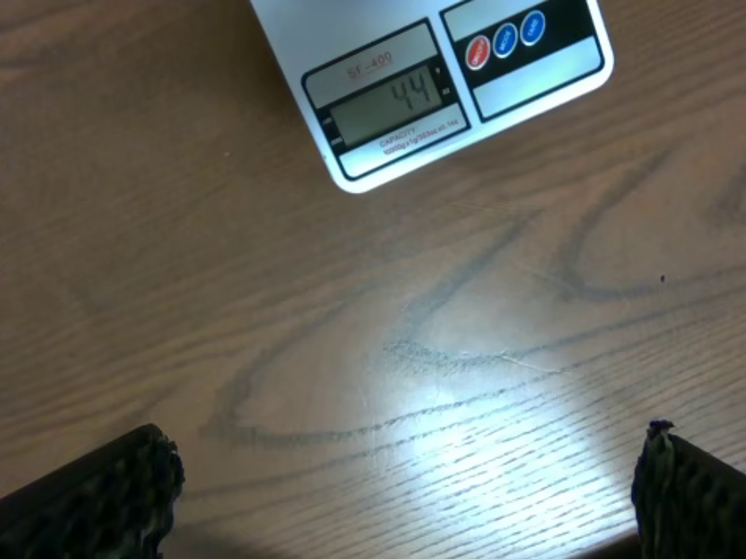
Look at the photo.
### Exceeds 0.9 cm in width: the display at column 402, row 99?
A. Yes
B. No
A.

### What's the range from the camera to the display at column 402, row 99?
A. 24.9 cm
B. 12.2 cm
A.

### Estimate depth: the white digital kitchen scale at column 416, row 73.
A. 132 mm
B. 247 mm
B.

